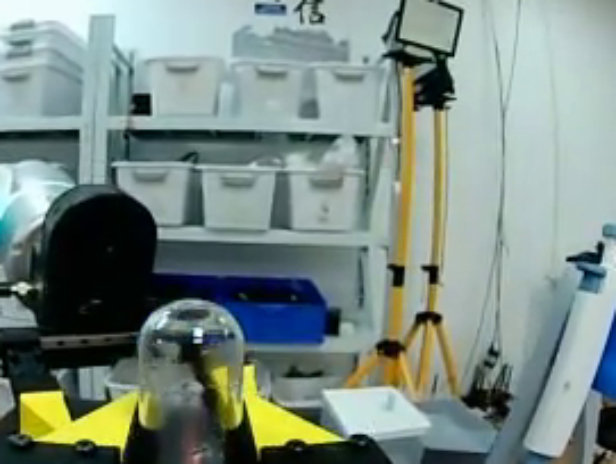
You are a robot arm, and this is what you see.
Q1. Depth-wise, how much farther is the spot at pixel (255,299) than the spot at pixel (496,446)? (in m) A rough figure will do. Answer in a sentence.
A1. The spot at pixel (255,299) is farther from the camera than the spot at pixel (496,446) by 1.7 m.

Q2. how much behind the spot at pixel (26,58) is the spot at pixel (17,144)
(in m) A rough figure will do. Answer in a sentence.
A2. The spot at pixel (17,144) is more remote from the camera than the spot at pixel (26,58) by 0.4 m.

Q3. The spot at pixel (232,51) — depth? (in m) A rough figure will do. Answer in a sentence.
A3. From the viewpoint of this photo, the spot at pixel (232,51) is 2.3 m away.

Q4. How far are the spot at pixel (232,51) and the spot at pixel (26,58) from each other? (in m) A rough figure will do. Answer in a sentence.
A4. The distance of the spot at pixel (232,51) from the spot at pixel (26,58) is about 1.0 m.

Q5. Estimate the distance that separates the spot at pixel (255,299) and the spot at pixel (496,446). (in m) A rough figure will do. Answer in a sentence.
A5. A straight line from the spot at pixel (255,299) to the spot at pixel (496,446) would be 1.8 m long.

